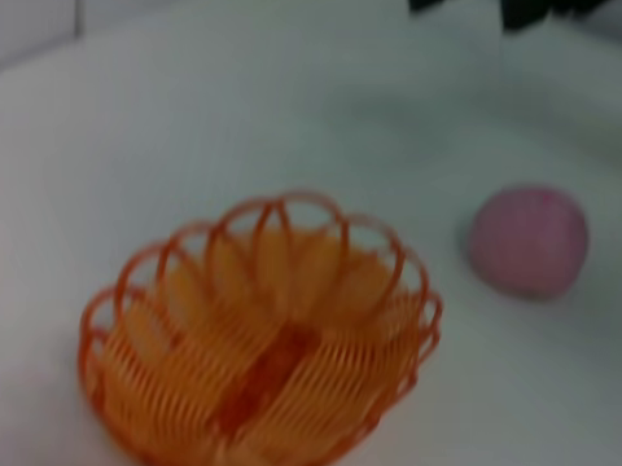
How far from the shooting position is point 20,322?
1.115 ft

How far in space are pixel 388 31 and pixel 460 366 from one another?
0.392 m

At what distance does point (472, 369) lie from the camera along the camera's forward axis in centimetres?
36.7

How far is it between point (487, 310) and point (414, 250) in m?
0.055

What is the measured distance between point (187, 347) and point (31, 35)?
285mm

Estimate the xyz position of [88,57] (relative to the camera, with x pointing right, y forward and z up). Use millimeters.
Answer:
(-148, 540, 117)

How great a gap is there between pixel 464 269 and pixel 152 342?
0.617 feet

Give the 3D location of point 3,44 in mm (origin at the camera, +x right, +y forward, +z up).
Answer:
(-188, 495, 115)

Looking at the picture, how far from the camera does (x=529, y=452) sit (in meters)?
0.331

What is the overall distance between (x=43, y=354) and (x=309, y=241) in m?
0.127

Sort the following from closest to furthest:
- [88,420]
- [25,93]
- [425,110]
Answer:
1. [88,420]
2. [25,93]
3. [425,110]

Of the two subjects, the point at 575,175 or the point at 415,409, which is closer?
the point at 415,409

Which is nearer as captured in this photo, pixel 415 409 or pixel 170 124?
pixel 415 409

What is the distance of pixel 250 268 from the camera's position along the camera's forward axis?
0.359 metres

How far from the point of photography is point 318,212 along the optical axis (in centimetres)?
44.6

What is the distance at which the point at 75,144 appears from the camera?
1.495 ft

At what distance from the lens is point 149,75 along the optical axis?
1.764 ft

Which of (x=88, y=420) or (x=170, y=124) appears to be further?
(x=170, y=124)

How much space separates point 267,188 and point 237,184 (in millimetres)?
17

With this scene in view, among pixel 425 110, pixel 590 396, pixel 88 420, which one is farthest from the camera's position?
pixel 425 110

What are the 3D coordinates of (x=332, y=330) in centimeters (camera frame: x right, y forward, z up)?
(1.0, 35.4, -4.4)

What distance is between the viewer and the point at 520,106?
2.006ft

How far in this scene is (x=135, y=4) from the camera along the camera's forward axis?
593 millimetres
